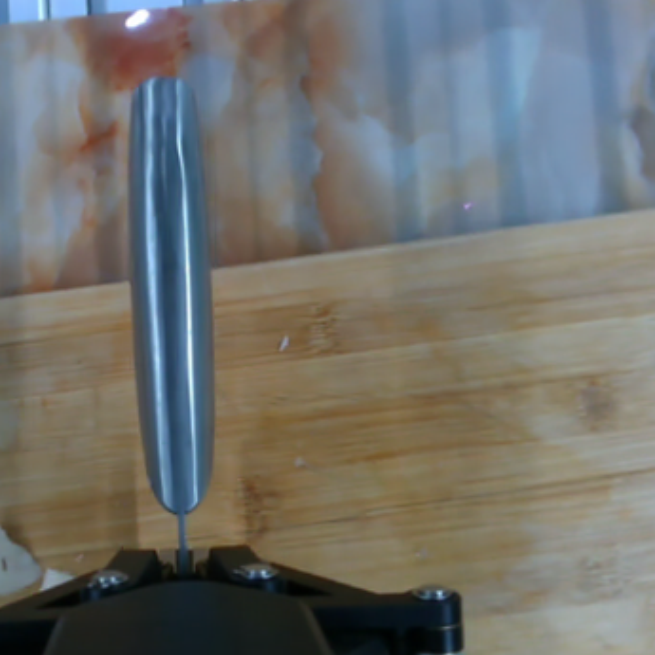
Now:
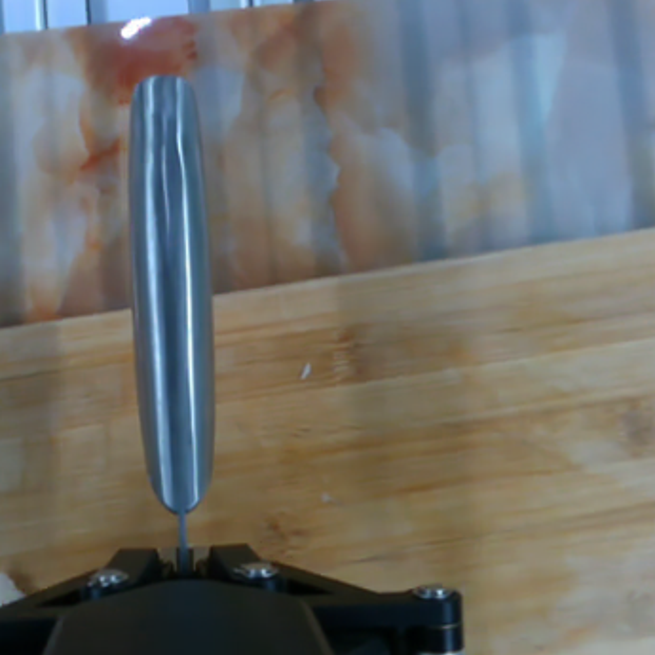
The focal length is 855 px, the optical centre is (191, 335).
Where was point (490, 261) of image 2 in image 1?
[461, 242]
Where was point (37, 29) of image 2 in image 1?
[39, 18]
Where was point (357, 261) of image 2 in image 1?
[337, 241]
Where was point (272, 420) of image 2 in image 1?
[251, 388]
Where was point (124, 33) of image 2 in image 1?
[122, 25]
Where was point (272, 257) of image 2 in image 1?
[256, 236]
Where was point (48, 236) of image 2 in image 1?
[46, 213]
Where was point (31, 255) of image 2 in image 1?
[30, 230]
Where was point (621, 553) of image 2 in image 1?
[578, 520]
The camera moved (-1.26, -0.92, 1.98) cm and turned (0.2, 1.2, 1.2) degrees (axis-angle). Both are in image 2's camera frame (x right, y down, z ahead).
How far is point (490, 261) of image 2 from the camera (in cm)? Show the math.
Same point in image 1: (461, 242)
Lens distortion: small
Without the rotation = (461, 242) rotated by (-0.2, -1.2, -1.2) degrees = (439, 240)
Parallax in x = 439 - 490 = -51 px
Pixels from centre = 439 - 191 = 248 px
Depth = (focal length * move right - pixels from centre * move ahead) / parallax = (855 * (-1.26) - 248 * 1.98) / (-51) = (-1077.3 - 491.04) / (-51) = -1568.34 / (-51) = 30.8 cm
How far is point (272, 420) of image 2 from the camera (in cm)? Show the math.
Same point in image 1: (251, 388)
Lens distortion: small
Without the rotation = (251, 388) rotated by (-0.2, -1.2, -1.2) degrees = (234, 390)
Parallax in x = 234 - 272 = -38 px
Pixels from centre = 234 - 191 = 43 px
Depth = (focal length * move right - pixels from centre * move ahead) / parallax = (855 * (-1.26) - 43 * 1.98) / (-38) = (-1077.3 - 85.14) / (-38) = -1162.44 / (-38) = 30.6 cm
